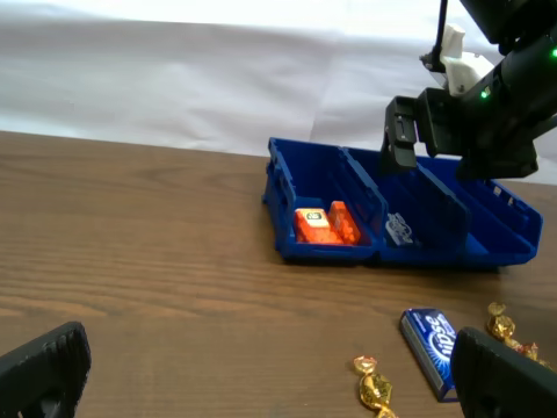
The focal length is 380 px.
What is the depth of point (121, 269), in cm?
35.3
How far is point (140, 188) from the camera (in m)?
0.481
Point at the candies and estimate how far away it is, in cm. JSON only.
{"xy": [374, 383], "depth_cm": 28.0}
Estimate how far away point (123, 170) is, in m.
0.515
